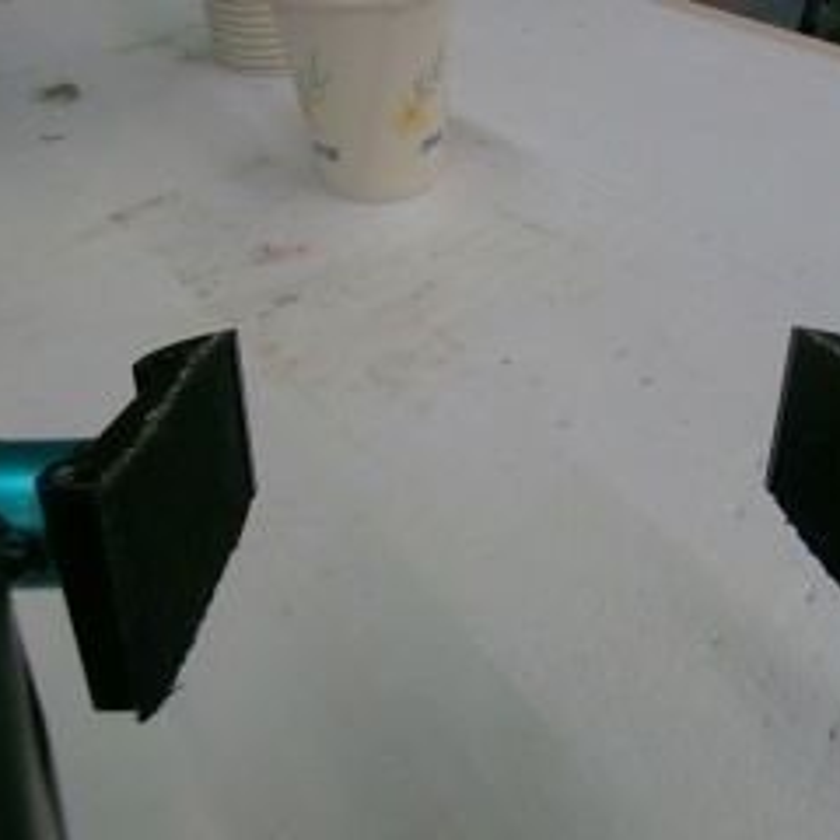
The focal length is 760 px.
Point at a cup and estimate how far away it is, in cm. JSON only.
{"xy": [365, 43], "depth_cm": 26.4}
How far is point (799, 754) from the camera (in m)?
0.158
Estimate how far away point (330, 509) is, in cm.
20.5
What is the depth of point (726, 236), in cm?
29.2
